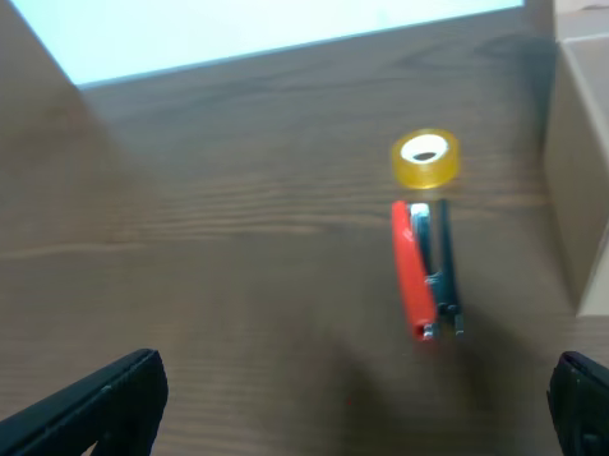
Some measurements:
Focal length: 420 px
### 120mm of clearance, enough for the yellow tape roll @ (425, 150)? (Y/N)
Y

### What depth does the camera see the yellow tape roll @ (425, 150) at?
34.5cm

